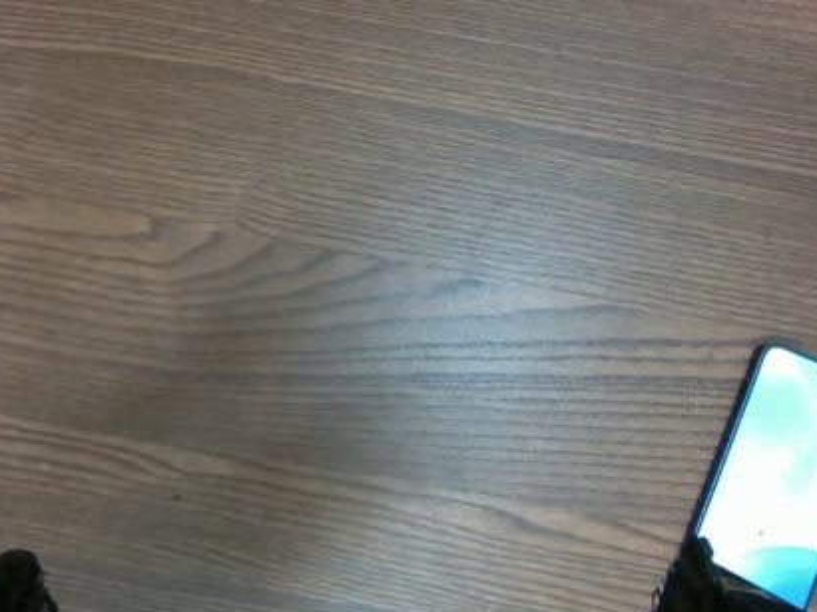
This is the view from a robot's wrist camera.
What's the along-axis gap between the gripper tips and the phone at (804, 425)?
23.9cm from the fingertips.

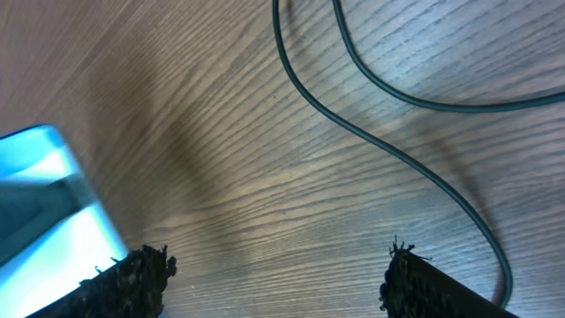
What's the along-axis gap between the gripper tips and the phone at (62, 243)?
6.2cm from the fingertips.

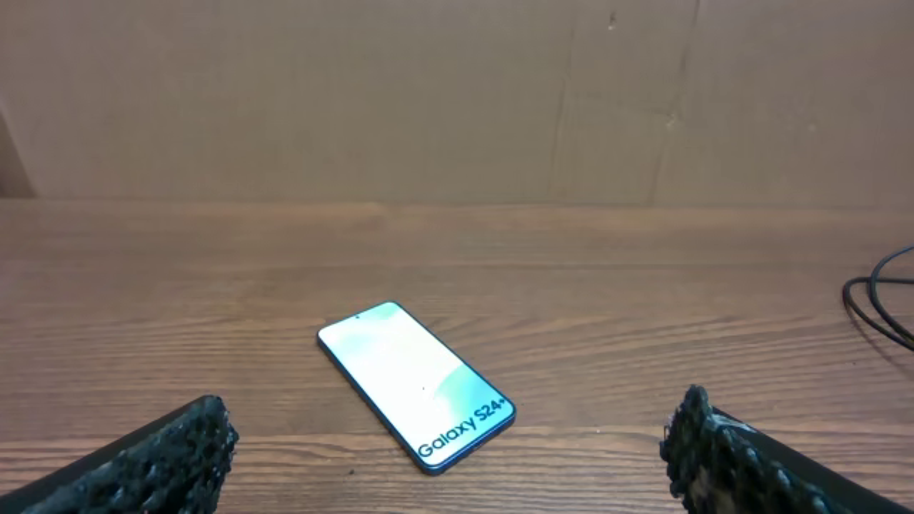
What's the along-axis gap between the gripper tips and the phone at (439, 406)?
16.2cm from the fingertips.

